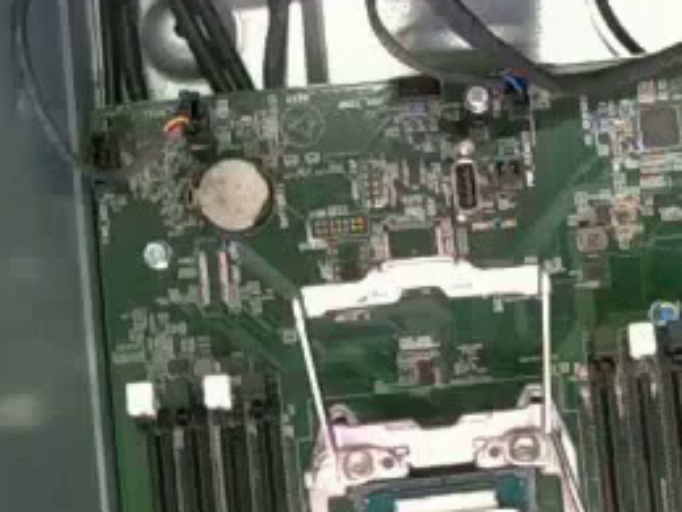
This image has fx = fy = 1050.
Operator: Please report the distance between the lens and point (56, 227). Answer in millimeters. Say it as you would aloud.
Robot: Two hundred eighty-six millimetres.
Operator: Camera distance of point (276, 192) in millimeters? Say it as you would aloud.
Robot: Three hundred millimetres.
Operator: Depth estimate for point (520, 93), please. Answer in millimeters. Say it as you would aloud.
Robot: Two hundred ninety-one millimetres.
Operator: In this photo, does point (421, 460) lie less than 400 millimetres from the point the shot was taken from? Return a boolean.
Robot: True
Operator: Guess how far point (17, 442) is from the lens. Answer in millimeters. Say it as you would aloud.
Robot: Two hundred fifty millimetres.
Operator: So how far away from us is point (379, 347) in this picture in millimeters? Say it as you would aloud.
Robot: Two hundred ninety-five millimetres.
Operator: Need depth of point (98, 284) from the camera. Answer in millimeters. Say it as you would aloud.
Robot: Three hundred six millimetres.
